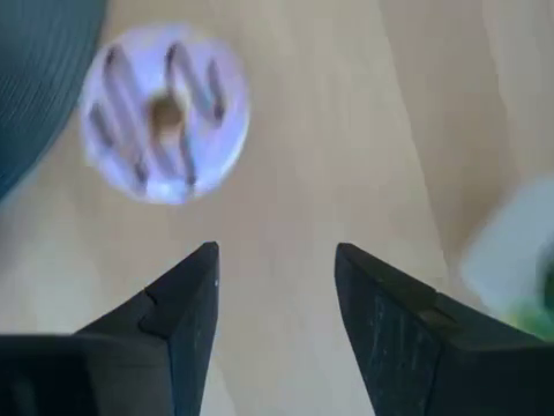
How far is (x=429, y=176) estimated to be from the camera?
8.01 inches

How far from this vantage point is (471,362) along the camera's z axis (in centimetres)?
5.7

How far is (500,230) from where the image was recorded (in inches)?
8.07

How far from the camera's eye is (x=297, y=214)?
0.202 metres

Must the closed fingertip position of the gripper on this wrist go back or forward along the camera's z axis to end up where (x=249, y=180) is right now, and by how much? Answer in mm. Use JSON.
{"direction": "forward", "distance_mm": 88}

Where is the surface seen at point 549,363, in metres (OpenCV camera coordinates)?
(0.031, 0.018, 0.045)

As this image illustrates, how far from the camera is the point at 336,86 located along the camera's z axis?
19.4 cm

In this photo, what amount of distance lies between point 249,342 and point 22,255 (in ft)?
0.447

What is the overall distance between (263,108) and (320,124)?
0.030m

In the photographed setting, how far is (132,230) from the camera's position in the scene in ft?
0.648

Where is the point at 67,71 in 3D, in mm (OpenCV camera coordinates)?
(-107, -70, 182)

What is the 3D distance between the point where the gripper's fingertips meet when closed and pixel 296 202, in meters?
0.094

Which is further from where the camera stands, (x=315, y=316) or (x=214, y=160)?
(x=315, y=316)

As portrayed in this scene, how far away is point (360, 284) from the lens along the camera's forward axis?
9.1cm

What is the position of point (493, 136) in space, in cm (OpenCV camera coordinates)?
(11.0, -3.6, 20.3)

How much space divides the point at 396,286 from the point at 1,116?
8.14 inches

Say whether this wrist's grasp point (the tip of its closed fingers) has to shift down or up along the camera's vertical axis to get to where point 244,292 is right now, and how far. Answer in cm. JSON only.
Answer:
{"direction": "down", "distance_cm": 2.8}

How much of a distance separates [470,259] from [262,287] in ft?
0.364

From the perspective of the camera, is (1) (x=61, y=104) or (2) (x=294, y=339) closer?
(1) (x=61, y=104)

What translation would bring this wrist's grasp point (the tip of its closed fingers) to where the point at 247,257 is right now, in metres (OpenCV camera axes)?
(-0.016, 0.008, 0.094)

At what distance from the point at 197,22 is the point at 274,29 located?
3.9 centimetres

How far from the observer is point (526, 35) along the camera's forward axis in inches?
7.76

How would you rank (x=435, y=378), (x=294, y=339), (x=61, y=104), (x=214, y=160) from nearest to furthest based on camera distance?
(x=435, y=378) < (x=214, y=160) < (x=61, y=104) < (x=294, y=339)

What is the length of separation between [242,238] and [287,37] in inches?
4.16

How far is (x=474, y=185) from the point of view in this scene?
0.205m

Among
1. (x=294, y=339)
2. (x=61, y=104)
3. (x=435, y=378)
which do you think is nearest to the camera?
(x=435, y=378)
